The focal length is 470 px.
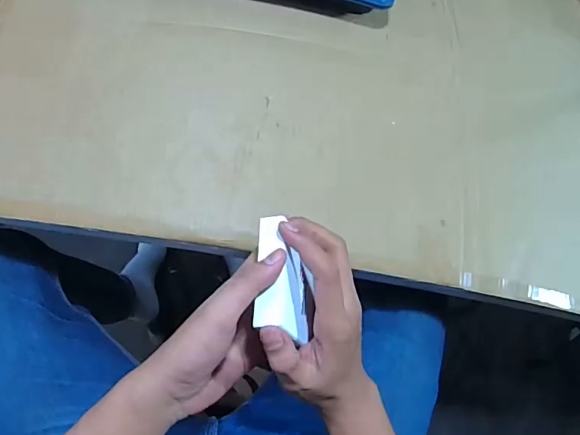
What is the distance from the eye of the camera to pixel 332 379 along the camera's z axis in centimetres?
35.4

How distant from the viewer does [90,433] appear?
29.8 cm

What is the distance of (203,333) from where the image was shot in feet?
1.01

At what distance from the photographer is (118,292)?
0.92 metres

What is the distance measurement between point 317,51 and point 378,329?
13.37 inches

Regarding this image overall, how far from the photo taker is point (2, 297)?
47.7 centimetres

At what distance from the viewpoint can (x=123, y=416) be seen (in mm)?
303

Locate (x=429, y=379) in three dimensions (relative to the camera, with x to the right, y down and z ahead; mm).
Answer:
(186, 194, 562)

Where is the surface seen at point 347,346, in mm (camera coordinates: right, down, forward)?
(47, 96, 354)

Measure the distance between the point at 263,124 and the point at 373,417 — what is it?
0.32 m

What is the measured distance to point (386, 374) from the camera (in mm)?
516

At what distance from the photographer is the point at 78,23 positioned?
0.51m

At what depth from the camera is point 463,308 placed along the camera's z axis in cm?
123.2

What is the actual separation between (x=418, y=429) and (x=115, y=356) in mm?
379

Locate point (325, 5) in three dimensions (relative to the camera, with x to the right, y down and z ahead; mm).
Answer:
(61, -275, 577)
